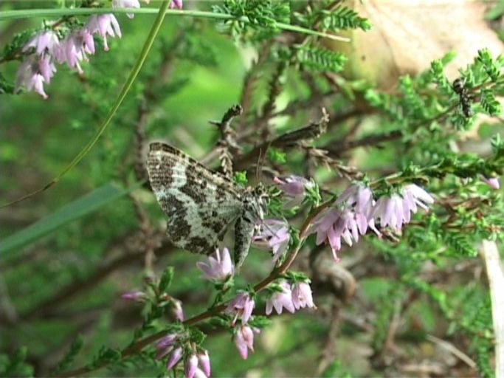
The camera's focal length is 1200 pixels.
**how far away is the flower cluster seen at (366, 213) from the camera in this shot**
From the lens, the flower cluster seen at (366, 213) is about 15.3cm away.

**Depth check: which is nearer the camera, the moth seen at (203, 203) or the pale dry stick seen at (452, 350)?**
In this photo, of the moth seen at (203, 203) and the pale dry stick seen at (452, 350), the one closer to the camera is the moth.

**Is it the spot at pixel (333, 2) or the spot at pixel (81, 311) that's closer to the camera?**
Of the two, the spot at pixel (333, 2) and the spot at pixel (81, 311), the one nearest the camera is the spot at pixel (333, 2).

